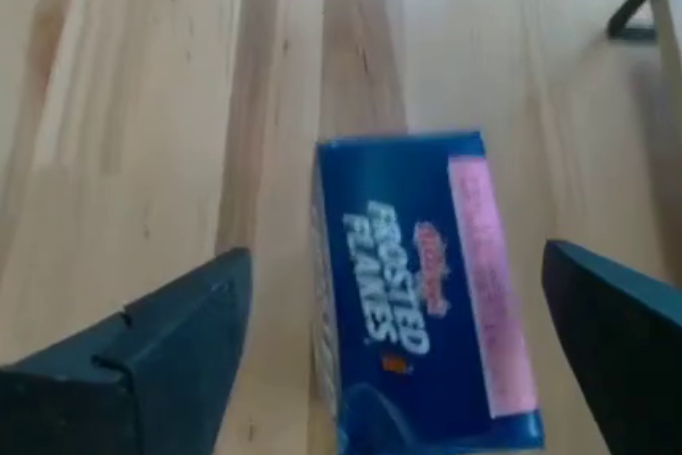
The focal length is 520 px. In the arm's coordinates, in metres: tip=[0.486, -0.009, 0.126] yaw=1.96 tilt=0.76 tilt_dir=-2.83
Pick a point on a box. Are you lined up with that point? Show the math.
Box: at (415, 285)
Spot straight below the gripper: (400, 262)
Offset right in the picture ~ 0.003 m
Offset up in the picture ~ -0.006 m
Picture right, in the arm's axes = (cos(yaw), sin(yaw)) = (cos(1.96), sin(1.96)) = (-0.379, 0.925)
Picture up, in the arm's axes = (-sin(yaw), cos(yaw)) = (-0.925, -0.379)
Move = offset right * picture right + offset up * picture up = 0.003 * (-0.379, 0.925) + (-0.006) * (-0.925, -0.379) = (0.004, 0.005) m
Goal = tip + move = (0.486, -0.009) + (0.004, 0.005) = (0.490, -0.004) m
Distance to move = sqrt(0.004**2 + 0.005**2) = 0.006 m
Lined up (within 0.02 m)? 0.006 < 0.02, so yes
